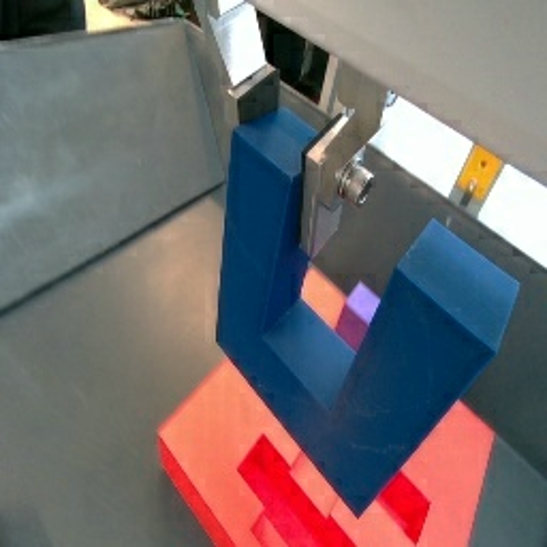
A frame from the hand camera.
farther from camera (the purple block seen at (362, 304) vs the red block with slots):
The purple block.
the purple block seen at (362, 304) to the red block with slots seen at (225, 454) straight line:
16.1 centimeters.
